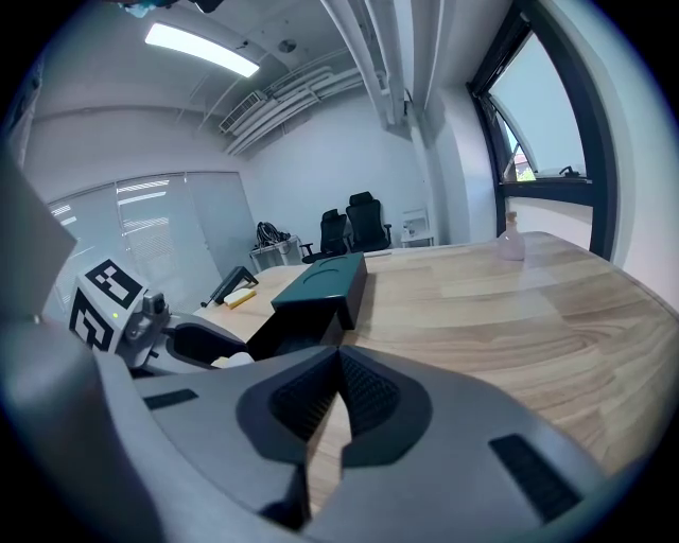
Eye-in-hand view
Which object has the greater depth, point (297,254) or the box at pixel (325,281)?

Point (297,254)

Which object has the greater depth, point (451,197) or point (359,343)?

Point (451,197)

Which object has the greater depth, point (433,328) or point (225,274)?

Point (225,274)

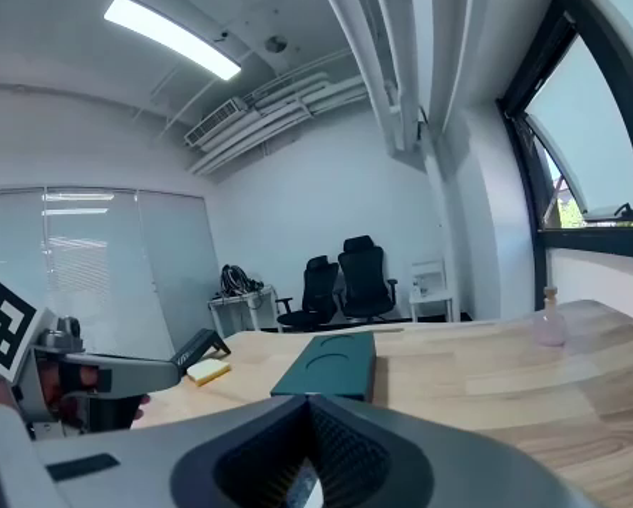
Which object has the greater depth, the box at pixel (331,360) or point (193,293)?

Point (193,293)

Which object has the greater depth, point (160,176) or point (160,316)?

Point (160,176)

